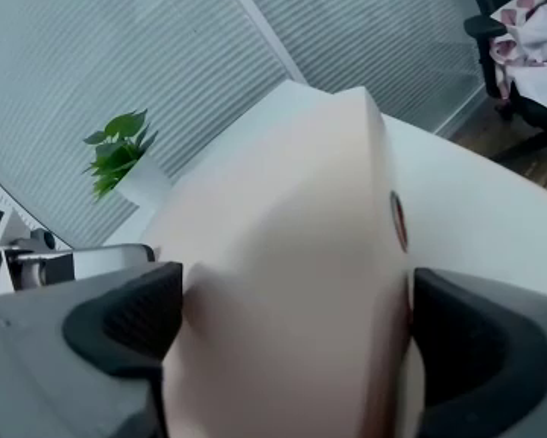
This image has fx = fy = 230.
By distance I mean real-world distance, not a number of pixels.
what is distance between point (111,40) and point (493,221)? I get 83.0 cm.
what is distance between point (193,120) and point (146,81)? I get 18.5 cm.
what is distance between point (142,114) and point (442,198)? I get 50.9 cm.
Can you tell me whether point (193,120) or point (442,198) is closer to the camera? Point (442,198) is closer.
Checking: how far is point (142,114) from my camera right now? About 40.4 cm from the camera.
